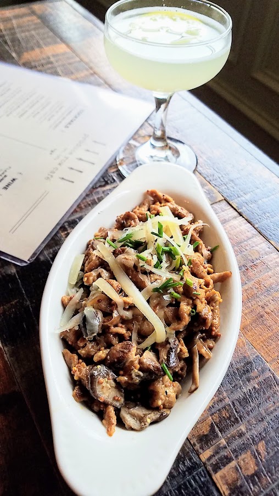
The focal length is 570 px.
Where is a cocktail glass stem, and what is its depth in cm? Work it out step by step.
Pixel: (161, 141)
Endpoints: (155, 93), (166, 161)
Size in the image = √((166 - 155)² + (161 - 93)²) = 69 px
True size ≈ 5.6 cm
Distance from the camera = focal length × true size / size in the image = 570 × 5.6 / 69 = 46.3 cm
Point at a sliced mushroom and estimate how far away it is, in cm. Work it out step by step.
Pixel: (141, 416)
Endpoints: (121, 417), (169, 413)
Size in the image = √((169 - 121)² + (417 - 413)²) = 48 px
True size ≈ 2.4 cm
Distance from the camera = focal length × true size / size in the image = 570 × 2.4 / 48 = 28.5 cm
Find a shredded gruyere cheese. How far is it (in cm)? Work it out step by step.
Pixel: (134, 293)
Endpoints: (99, 243), (165, 338)
Size in the image = √((165 - 99)² + (338 - 243)²) = 116 px
True size ≈ 6.4 cm
Distance from the camera = focal length × true size / size in the image = 570 × 6.4 / 116 = 31.4 cm
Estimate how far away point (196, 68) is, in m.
0.382
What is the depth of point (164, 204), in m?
0.371
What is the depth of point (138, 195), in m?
0.379
